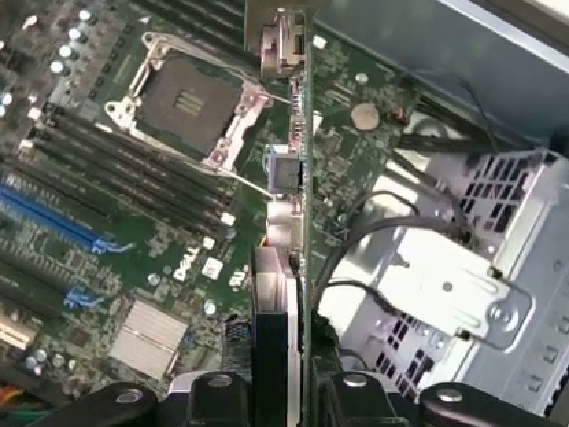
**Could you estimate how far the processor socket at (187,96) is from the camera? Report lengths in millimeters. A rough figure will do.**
372

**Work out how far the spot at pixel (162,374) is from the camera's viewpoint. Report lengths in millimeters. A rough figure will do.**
378

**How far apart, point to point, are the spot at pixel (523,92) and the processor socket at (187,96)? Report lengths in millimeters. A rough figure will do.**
214

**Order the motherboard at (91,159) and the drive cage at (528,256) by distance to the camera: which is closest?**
drive cage

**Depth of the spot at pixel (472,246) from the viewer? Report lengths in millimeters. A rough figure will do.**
346

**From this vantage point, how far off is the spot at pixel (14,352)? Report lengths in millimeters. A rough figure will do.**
371

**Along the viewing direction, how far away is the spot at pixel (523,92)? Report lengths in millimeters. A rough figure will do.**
312

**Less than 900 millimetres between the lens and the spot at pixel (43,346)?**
Yes.

